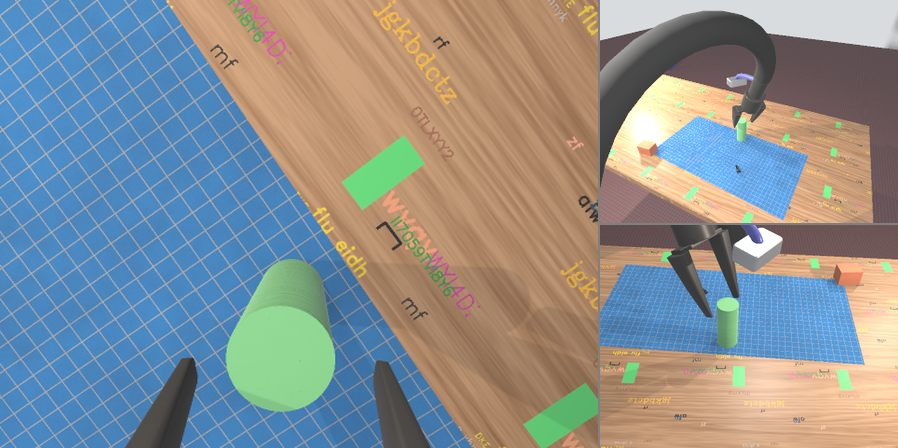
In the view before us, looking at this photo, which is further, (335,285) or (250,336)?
(335,285)

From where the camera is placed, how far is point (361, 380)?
20.2 cm

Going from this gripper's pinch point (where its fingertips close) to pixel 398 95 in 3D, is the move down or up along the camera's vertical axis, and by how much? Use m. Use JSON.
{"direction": "up", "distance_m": 0.120}

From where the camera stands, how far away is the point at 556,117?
7.40 inches

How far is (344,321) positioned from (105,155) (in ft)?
0.529

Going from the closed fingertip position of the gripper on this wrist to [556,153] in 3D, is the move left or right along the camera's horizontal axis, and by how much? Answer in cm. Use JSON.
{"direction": "right", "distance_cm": 14.2}

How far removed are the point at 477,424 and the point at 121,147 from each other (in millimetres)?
254

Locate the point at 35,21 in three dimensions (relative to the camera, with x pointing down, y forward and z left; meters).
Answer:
(-0.109, 0.190, 0.141)

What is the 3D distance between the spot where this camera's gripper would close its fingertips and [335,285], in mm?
79

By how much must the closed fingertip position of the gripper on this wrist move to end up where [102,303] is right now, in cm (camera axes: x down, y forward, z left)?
(-0.6, 7.7, 10.7)

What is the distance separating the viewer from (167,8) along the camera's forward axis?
0.188 metres

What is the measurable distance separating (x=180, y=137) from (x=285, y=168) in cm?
6.0

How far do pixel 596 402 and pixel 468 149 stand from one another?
16.0cm

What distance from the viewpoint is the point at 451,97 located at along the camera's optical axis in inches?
7.42

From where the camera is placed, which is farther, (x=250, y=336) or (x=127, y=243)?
(x=127, y=243)

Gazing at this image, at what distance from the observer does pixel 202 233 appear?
0.197 metres

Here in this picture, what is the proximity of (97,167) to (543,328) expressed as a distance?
26.3cm

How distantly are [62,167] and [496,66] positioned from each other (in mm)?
241

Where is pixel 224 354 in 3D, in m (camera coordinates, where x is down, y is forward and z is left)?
(0.074, 0.203, 0.042)

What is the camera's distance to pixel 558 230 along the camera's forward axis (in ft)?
0.632

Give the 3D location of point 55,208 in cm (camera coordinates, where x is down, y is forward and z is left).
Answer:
(-0.9, 19.8, 13.6)

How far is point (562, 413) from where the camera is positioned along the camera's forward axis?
0.201m

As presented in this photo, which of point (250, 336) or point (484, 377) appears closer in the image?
point (250, 336)

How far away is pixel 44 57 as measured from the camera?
0.192 meters

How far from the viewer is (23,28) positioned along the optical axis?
0.626 feet
